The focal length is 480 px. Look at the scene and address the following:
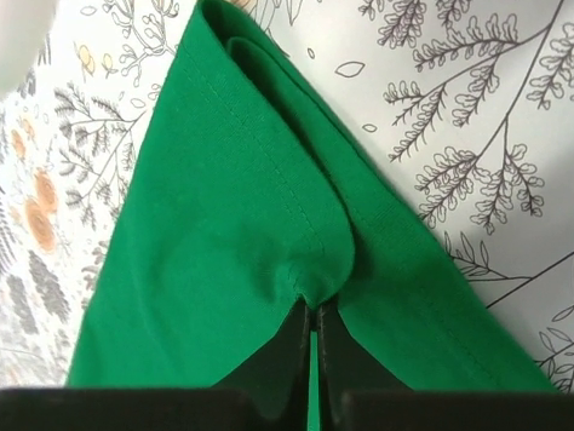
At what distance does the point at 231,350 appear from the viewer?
0.664 ft

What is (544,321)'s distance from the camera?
11.9cm

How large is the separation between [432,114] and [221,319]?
12.1cm

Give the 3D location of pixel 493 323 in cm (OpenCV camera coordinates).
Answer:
(5.7, 3.0, 12.5)

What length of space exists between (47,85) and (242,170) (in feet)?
0.538

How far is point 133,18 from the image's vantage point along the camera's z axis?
202 millimetres

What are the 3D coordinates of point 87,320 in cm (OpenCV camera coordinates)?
(-12.6, 6.7, 30.5)

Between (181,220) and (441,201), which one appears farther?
(181,220)

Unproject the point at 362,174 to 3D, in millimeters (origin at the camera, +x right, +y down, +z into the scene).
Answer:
(22, -12, 140)

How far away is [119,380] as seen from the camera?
30.1 cm

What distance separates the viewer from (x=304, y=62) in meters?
0.149

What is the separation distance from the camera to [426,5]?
0.118 metres

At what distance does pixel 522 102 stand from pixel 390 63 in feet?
0.121

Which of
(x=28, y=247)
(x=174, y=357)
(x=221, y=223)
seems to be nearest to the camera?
(x=221, y=223)

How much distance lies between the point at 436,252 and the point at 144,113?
0.146 meters

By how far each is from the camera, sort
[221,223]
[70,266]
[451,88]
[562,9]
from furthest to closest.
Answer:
1. [70,266]
2. [221,223]
3. [451,88]
4. [562,9]

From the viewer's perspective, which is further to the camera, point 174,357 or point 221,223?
point 174,357

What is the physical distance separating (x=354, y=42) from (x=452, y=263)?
6.7cm

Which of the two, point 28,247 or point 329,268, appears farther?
point 28,247

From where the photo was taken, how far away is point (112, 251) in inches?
9.85

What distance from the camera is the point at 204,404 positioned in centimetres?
3.3

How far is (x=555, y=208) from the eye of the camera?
11.0 cm

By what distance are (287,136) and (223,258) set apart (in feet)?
0.201
